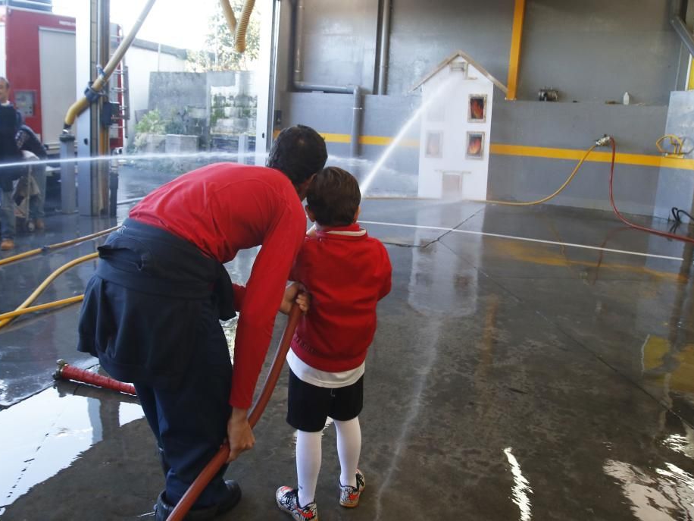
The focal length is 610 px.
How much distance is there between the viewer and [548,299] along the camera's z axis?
516 cm

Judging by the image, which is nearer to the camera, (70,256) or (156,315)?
(156,315)

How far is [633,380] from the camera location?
11.8 feet

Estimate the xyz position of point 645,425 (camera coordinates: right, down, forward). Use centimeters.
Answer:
(151, 83, 305)

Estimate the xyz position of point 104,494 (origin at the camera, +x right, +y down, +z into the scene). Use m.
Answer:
(-0.91, 0.88, 2.30)

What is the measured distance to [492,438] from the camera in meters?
2.85

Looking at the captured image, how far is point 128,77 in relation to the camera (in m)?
8.66

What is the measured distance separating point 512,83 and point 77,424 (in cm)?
1103

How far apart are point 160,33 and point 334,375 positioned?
8.28 m

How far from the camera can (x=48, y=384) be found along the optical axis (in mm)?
3174

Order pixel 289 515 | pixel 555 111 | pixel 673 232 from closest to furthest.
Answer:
pixel 289 515 → pixel 673 232 → pixel 555 111

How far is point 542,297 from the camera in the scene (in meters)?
5.20

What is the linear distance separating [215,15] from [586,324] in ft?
27.3

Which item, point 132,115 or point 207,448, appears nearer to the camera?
point 207,448

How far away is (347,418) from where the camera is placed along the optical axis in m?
2.21

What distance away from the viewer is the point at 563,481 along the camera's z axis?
2.54 meters

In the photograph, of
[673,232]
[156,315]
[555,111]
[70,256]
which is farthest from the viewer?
[555,111]

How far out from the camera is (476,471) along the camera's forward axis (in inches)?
101

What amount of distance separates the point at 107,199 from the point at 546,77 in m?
8.49

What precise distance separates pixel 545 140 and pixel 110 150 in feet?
24.8

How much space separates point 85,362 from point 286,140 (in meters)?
2.21

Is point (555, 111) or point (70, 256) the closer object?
point (70, 256)

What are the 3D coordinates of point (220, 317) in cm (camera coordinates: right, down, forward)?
(-42, 19, 203)
